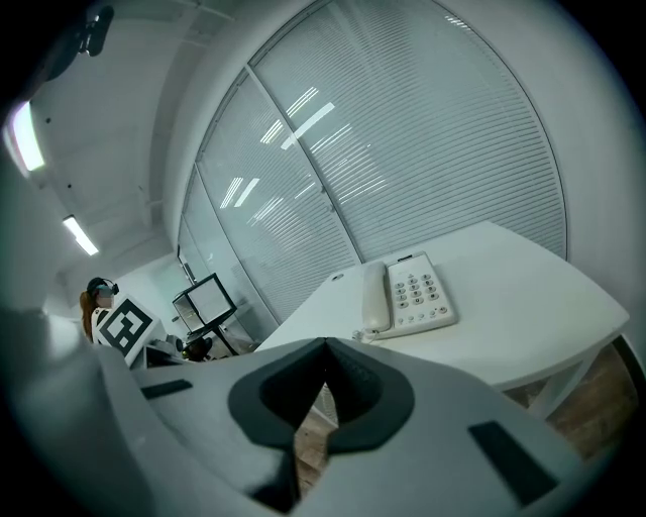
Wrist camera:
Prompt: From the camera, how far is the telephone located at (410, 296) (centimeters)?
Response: About 26.4 cm

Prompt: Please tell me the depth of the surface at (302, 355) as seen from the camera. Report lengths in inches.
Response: About 2.9 in

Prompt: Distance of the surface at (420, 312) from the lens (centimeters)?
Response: About 22.5 cm

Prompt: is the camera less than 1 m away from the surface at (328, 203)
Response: Yes

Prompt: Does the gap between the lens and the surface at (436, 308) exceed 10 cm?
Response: Yes

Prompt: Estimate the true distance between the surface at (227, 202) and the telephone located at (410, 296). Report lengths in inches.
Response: About 55.3 in

